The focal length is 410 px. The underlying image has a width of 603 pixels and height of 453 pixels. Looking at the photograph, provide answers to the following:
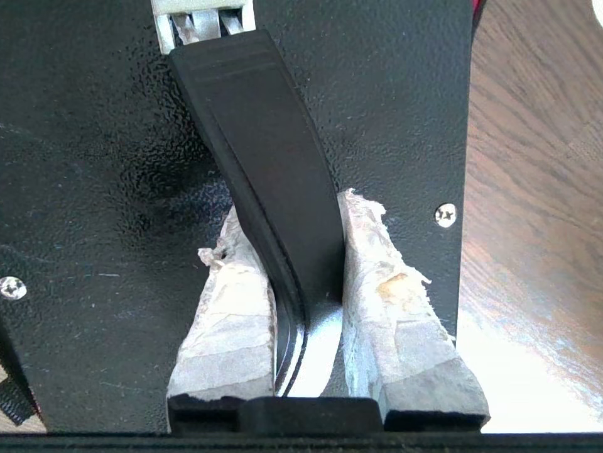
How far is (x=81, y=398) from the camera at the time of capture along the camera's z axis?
0.20 metres

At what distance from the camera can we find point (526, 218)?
0.46 metres

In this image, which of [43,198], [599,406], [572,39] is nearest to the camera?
[43,198]

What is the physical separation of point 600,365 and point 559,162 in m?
0.28

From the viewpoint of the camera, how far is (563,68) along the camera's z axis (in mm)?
418

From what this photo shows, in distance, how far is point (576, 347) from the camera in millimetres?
526

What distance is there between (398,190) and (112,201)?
0.14 m

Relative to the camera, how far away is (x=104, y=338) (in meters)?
0.20

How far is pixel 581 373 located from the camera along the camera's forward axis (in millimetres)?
542

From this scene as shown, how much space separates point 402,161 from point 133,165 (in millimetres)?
133

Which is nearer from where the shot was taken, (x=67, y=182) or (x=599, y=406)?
(x=67, y=182)

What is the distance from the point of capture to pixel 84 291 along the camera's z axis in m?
0.20

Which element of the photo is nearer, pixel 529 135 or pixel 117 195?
pixel 117 195

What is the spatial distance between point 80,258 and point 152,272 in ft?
0.12

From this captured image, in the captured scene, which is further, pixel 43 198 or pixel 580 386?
pixel 580 386

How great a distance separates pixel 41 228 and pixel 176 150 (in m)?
0.07

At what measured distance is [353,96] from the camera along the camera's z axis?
194 millimetres

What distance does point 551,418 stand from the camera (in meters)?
0.57

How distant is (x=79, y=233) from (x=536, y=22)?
447 millimetres

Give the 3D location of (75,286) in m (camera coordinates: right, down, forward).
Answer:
(-0.113, 0.030, 0.194)

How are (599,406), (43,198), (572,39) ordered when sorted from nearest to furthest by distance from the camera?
(43,198)
(572,39)
(599,406)

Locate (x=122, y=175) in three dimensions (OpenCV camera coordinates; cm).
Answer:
(-8.6, -2.5, 18.9)

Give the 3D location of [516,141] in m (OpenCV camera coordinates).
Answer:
(0.219, -0.086, 0.433)
